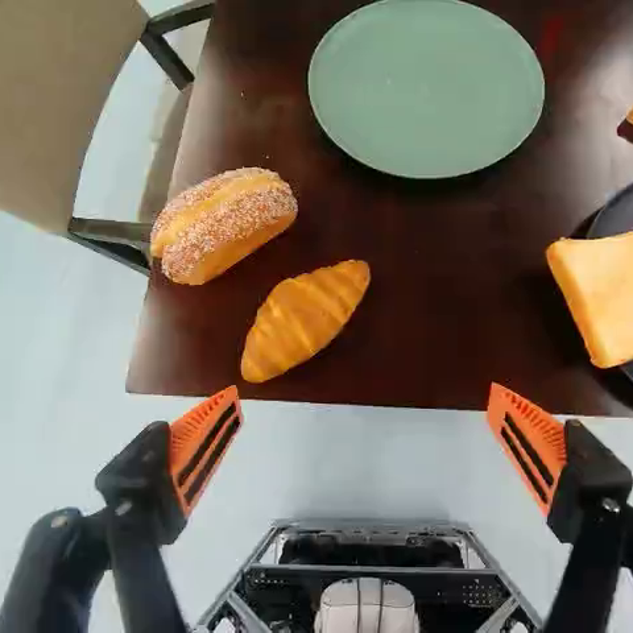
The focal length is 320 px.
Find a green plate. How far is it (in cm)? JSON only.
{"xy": [425, 87], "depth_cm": 34.4}
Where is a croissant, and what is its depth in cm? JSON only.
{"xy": [306, 322], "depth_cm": 25.2}
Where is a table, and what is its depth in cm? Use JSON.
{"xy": [425, 292], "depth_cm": 30.1}
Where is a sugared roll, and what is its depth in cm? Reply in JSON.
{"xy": [224, 227], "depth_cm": 26.2}
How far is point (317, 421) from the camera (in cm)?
97.6
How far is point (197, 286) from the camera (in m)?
0.31
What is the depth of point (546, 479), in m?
0.12
